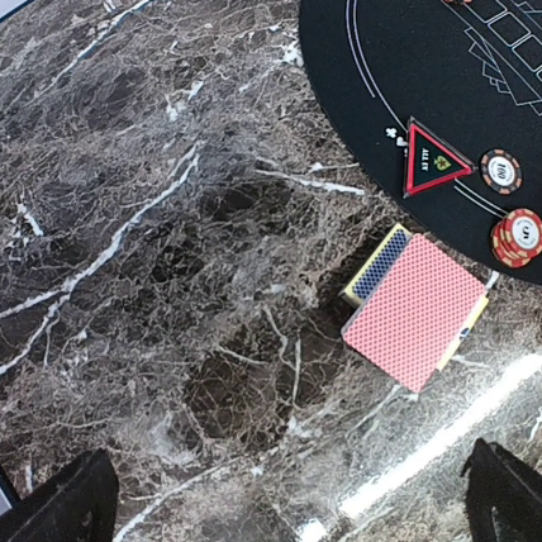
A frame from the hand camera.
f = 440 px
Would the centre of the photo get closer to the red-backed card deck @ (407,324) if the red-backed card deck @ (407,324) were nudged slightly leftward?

yes

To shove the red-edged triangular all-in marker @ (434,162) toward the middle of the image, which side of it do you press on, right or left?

right

